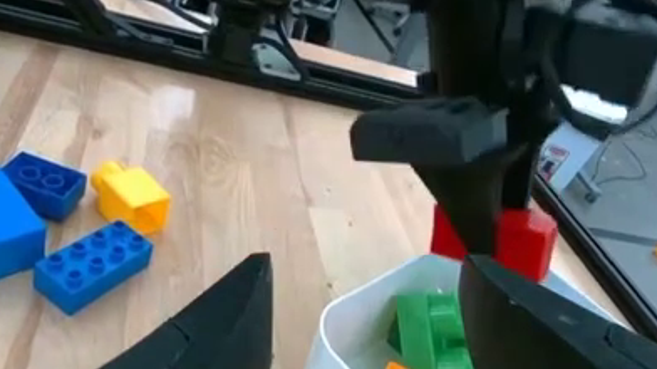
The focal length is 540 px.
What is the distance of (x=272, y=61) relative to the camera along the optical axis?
644 mm

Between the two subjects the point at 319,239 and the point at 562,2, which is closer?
the point at 562,2

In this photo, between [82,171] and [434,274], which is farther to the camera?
[82,171]

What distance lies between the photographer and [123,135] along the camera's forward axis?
0.466 m

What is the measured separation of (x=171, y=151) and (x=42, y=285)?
0.188 meters

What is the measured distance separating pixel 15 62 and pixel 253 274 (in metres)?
0.507

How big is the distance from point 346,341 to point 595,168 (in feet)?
10.849

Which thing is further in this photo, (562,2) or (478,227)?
(478,227)

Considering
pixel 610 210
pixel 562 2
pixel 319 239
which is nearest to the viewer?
pixel 562 2

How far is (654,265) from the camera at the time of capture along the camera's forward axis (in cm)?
250.0

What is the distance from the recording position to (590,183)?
301.9 centimetres

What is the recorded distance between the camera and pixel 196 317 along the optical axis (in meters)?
0.076

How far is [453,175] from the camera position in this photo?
26.7 centimetres

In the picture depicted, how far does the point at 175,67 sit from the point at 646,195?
3.264m

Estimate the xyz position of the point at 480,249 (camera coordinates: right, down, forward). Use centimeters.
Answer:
(8.1, 3.4, 29.2)

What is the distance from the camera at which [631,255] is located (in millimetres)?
2498

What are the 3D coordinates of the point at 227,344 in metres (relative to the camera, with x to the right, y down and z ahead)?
(-0.013, 0.020, 0.068)

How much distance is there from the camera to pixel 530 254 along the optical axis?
30.3cm

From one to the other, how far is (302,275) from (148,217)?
118mm

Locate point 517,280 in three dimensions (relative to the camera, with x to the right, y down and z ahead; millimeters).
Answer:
(32, 16, 92)

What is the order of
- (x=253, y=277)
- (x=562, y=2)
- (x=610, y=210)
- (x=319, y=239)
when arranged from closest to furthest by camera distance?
(x=253, y=277) → (x=562, y=2) → (x=319, y=239) → (x=610, y=210)

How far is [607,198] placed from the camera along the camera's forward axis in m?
2.925

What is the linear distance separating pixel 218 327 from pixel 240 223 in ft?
1.179
